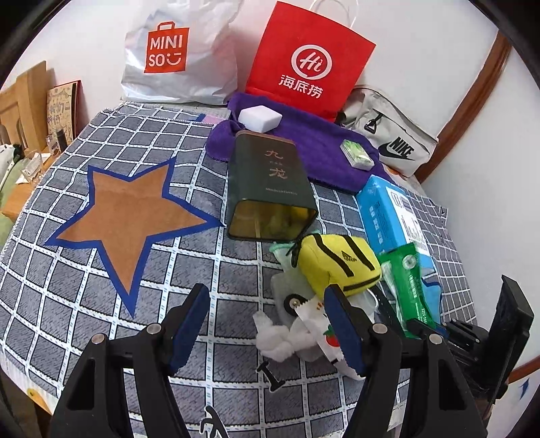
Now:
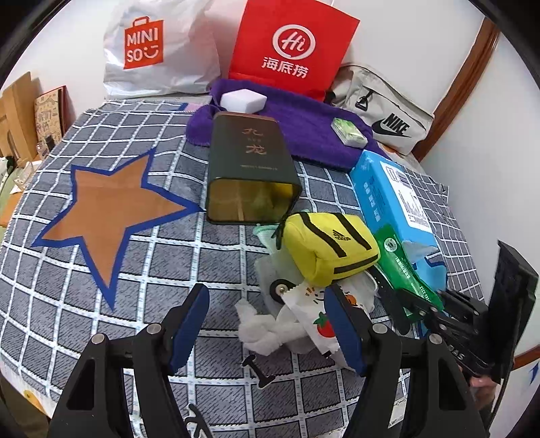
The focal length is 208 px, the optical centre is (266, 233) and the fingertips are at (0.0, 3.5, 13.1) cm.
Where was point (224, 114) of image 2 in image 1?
[246, 133]
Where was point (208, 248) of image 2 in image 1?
[227, 261]
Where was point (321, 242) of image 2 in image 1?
[333, 263]
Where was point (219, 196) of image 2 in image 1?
[242, 215]
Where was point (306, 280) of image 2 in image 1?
[317, 295]
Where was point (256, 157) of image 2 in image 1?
[278, 181]
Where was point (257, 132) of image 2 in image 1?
[278, 155]
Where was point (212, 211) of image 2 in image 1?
[232, 227]
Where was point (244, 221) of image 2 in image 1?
[260, 238]
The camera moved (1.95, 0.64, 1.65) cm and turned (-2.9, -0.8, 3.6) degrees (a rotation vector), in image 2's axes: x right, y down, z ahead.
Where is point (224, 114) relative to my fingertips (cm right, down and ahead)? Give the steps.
Same point in image 1: (246, 133)
Lens distortion: too large to triangulate
Estimated depth ≈ 20.4 cm
Right of the camera ≈ -4.7 cm
Down from the camera ≈ -13.6 cm
Offset = (right, down, depth) - fingertips = (-4.7, -13.6, 20.4) - (0.0, 3.5, 13.1) = (-4.7, -17.1, 7.3) cm
Between the fingers? no
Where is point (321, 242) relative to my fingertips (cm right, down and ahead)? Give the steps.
Same point in image 1: (333, 263)
Lens distortion: too large to triangulate
Estimated depth ≈ 16.4 cm
Right of the camera ≈ 4.5 cm
Down from the camera ≈ 0.7 cm
Offset = (right, down, depth) - fingertips = (4.5, 0.7, 16.4) - (0.0, 3.5, 13.1) = (4.5, -2.8, 3.3) cm
Between the fingers? no
